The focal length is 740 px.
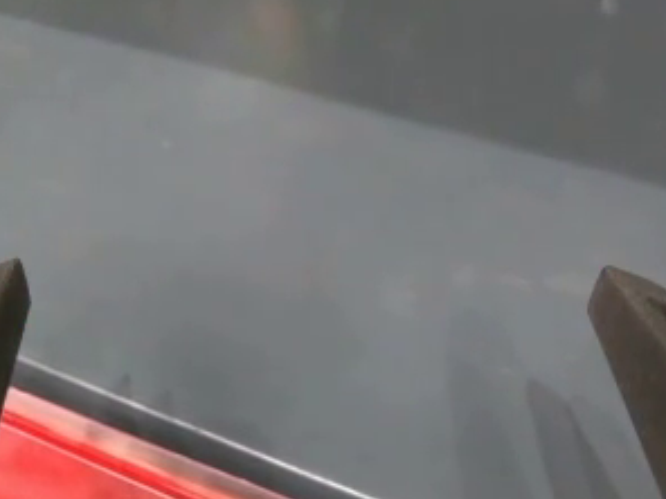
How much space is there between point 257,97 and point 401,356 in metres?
0.124

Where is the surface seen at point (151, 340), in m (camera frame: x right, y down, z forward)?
(-0.053, 0.026, 0.209)

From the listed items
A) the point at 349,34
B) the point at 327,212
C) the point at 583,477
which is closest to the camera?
the point at 583,477

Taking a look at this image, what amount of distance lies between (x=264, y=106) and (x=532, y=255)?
0.112 meters

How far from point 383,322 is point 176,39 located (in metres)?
0.159

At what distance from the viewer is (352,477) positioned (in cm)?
18.5

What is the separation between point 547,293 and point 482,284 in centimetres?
2.0

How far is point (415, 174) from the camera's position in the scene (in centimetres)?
26.4

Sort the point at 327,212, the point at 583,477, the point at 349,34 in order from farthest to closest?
the point at 349,34, the point at 327,212, the point at 583,477

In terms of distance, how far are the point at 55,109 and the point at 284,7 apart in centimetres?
11.1

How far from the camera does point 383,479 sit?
0.186 metres

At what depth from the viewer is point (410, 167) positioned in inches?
10.51

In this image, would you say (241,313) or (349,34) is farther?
(349,34)

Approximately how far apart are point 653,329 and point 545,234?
0.142 metres

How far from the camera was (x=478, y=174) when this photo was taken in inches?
10.52

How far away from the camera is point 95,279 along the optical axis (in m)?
0.221

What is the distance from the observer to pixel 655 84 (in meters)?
0.309

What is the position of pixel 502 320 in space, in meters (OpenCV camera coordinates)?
(0.050, 0.022, 0.225)

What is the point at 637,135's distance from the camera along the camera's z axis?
0.944 ft

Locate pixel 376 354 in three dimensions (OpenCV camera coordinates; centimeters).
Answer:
(1.2, 3.0, 21.3)

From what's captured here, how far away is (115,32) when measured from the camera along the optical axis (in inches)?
12.06

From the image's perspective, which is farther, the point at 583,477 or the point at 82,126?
the point at 82,126

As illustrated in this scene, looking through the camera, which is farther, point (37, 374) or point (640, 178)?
point (640, 178)
